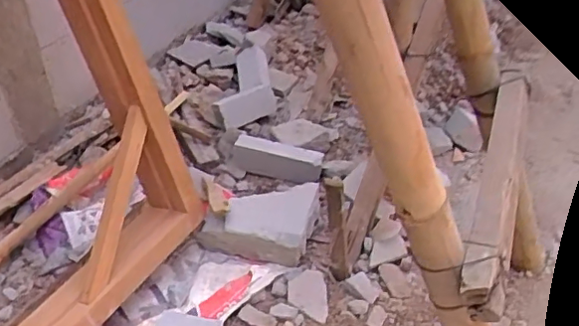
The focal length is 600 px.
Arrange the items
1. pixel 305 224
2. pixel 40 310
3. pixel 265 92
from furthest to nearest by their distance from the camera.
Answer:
pixel 265 92 → pixel 305 224 → pixel 40 310

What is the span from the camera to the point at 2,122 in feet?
4.804

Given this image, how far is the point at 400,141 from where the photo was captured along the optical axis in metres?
0.656

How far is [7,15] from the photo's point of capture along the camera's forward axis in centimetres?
136.0

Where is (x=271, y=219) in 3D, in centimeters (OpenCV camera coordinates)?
(-3.9, 11.8, 126.5)

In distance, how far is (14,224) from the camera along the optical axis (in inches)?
53.03

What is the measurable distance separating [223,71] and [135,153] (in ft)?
2.372

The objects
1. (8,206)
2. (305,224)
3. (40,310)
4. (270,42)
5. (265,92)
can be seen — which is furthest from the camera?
(270,42)

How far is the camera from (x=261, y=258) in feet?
4.104

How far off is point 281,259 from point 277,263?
0.080 ft

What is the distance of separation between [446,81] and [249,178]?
26.92 inches

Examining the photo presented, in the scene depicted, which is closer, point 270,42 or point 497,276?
point 497,276

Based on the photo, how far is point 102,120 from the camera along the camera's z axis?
157.7cm

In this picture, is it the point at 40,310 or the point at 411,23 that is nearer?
the point at 40,310

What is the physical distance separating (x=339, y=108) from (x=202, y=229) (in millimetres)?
609

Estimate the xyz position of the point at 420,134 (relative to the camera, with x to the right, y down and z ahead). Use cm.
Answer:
(13.4, -2.9, 61.8)

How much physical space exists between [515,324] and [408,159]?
0.638m

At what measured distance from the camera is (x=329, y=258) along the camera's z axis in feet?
4.085

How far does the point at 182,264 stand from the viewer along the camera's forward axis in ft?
4.156

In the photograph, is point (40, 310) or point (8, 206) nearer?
point (40, 310)

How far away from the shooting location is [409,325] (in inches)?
44.23

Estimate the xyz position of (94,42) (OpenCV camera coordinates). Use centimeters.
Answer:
(-34.0, -21.0, 104.7)

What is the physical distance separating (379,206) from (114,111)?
578mm
